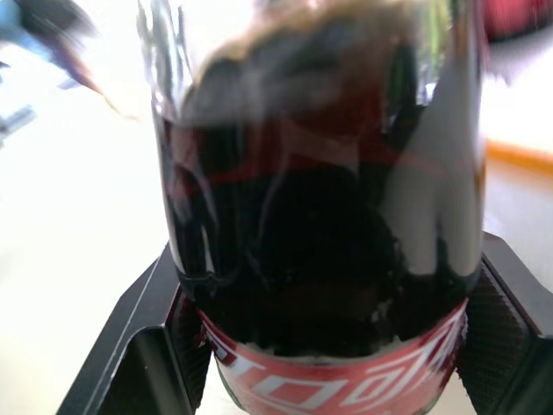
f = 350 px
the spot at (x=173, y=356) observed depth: 6.0 cm
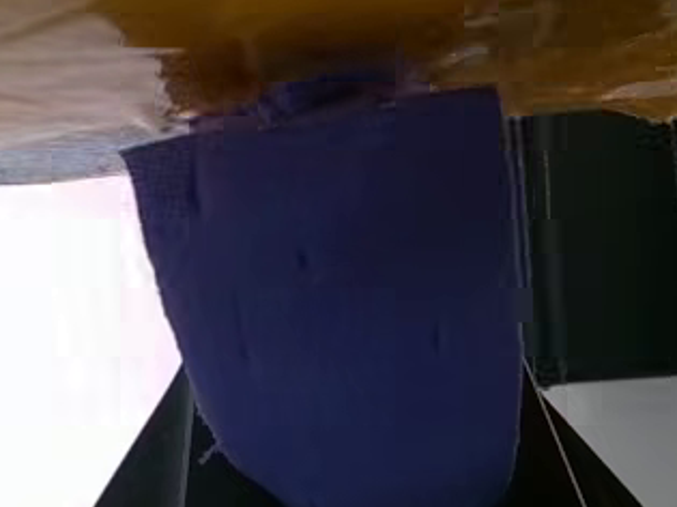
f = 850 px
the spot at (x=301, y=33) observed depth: 5.5 cm
